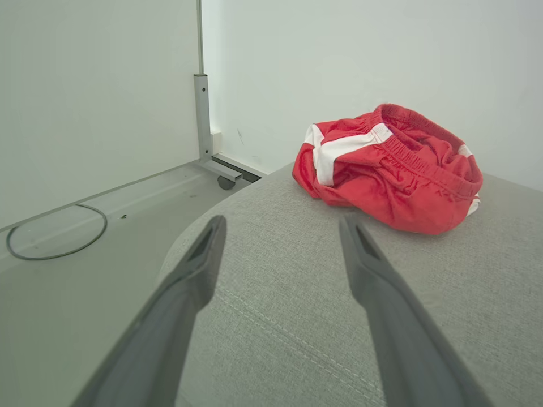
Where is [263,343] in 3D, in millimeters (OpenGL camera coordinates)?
(-6, -116, -221)

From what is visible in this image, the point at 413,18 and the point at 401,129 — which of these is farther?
the point at 413,18

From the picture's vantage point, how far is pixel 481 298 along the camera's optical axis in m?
0.232

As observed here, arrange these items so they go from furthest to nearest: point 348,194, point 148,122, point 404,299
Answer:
point 148,122 > point 348,194 > point 404,299

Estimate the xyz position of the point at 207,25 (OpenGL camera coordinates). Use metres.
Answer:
(-0.222, 0.621, -0.972)

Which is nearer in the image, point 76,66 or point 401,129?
point 401,129

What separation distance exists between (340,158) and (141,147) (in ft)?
2.533

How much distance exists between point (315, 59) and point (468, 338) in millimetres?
783

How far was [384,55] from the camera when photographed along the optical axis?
682mm

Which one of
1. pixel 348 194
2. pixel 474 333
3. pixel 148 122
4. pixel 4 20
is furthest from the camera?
pixel 148 122

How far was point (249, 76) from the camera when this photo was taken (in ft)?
3.096

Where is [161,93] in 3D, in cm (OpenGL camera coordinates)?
(-34.2, 34.1, -87.0)

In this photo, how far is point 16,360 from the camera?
46.7 centimetres

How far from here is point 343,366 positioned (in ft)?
0.663

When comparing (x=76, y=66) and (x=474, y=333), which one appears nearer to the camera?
(x=474, y=333)

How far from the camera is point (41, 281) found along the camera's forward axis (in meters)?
0.632

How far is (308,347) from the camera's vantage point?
0.703 ft

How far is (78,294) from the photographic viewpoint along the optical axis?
612mm

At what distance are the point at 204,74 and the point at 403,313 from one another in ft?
3.417

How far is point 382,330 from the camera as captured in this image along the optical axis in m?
0.069

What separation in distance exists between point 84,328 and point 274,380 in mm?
520

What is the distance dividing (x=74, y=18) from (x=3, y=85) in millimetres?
217

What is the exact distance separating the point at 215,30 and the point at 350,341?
1.060 metres
